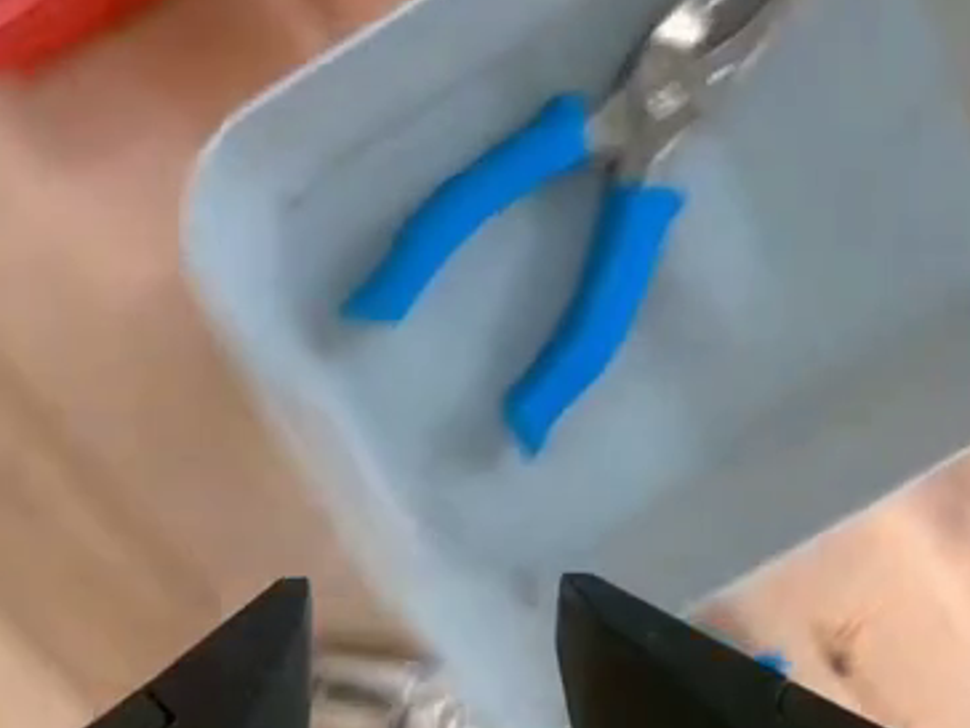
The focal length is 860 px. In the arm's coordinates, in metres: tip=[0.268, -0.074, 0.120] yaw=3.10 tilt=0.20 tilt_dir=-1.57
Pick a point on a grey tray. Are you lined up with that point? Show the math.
Grey tray: at (294, 326)
Going straight down, the gripper lands at: (409, 455)
Error right in the image ≈ -0.031 m
Error up in the image ≈ 0.035 m
Image right, in the arm's axes = (cos(yaw), sin(yaw)) = (cos(3.10), sin(3.10)) = (-0.999, 0.042)
Image up, in the arm's axes = (-sin(yaw), cos(yaw)) = (-0.042, -0.999)
Move = error right * image right + error up * image up = -0.031 * (-0.999, 0.042) + 0.035 * (-0.042, -0.999) = (0.029, -0.036) m
Goal = tip + move = (0.268, -0.074) + (0.029, -0.036) = (0.297, -0.110) m
Distance to move = sqrt(0.029^2 + (-0.036)^2) = 0.046 m
Lined up (within 0.02 m)? 0.046 >= 0.02, so no
